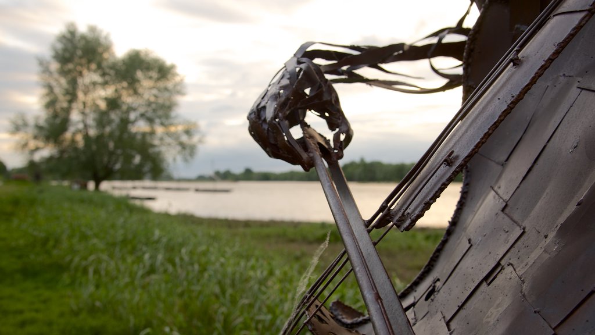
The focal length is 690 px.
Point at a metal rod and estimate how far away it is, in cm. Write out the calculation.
Pixel: (361, 249)
Edges: (307, 128), (400, 334)
Size in the image = sqrt((400 - 307)^2 + (334 - 128)^2) = 226 px
True size ≈ 38.0 cm
Depth = focal length * true size / size in the image = 690 * 38.0 / 226 = 116.0 cm
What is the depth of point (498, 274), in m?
1.169
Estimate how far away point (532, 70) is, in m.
1.076
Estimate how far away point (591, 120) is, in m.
1.087
